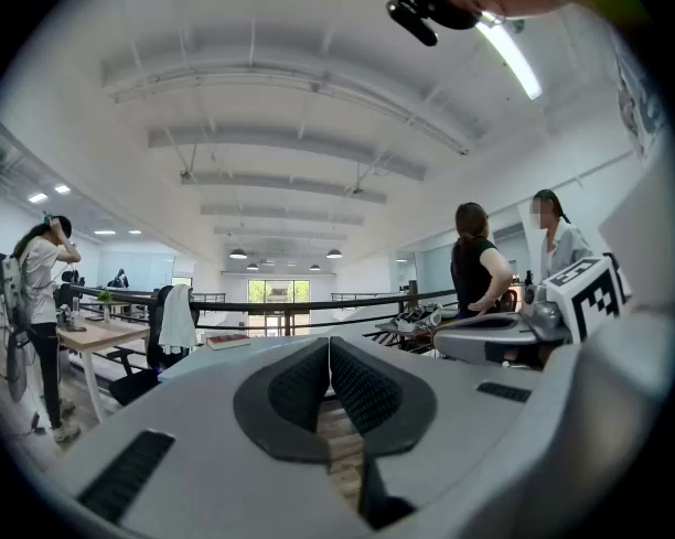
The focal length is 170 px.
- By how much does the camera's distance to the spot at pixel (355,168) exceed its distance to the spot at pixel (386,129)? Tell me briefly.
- Just about 125cm.
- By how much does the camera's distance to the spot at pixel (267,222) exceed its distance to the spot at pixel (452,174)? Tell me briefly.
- Just about 272cm.
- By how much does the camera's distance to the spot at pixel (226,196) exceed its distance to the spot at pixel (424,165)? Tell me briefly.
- Just about 74cm.
